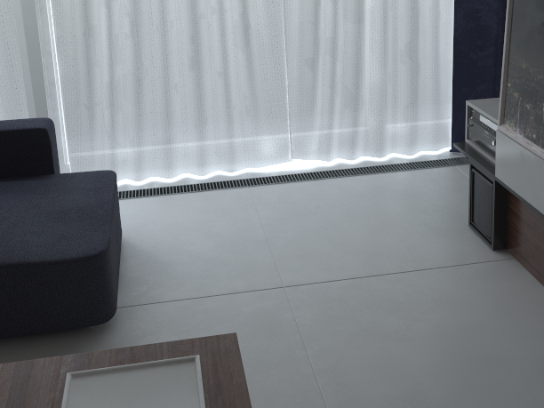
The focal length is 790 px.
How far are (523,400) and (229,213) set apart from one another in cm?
168

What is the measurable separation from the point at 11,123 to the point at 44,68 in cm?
65

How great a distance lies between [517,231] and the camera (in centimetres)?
301

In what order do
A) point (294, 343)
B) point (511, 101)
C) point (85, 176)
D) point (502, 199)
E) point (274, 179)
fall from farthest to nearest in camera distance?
point (274, 179)
point (85, 176)
point (502, 199)
point (511, 101)
point (294, 343)

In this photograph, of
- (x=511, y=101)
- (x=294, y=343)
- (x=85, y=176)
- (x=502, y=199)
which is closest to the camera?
(x=294, y=343)

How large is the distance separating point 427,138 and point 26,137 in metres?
2.09

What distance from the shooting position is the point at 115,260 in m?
2.89

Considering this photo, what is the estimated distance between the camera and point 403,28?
3.97m

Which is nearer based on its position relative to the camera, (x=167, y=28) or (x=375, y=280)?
(x=375, y=280)

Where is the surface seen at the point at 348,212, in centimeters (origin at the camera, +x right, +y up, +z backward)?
(34, -4, -356)

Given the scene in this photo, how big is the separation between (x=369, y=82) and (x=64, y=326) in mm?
2092

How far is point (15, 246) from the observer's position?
2659mm

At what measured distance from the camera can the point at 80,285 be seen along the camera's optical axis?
8.66 feet

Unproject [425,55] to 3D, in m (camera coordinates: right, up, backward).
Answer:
(0.81, 0.78, -4.06)

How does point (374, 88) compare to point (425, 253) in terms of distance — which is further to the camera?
point (374, 88)

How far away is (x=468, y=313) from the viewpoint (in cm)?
272

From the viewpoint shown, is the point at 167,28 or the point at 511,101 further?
the point at 167,28

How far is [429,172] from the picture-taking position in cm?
399

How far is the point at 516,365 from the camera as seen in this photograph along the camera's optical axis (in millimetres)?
2432

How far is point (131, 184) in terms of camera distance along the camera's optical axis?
4030 mm

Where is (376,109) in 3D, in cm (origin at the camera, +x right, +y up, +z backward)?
(55, 49, -410)

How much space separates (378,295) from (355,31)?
1.59m

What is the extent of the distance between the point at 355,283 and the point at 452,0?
1779mm
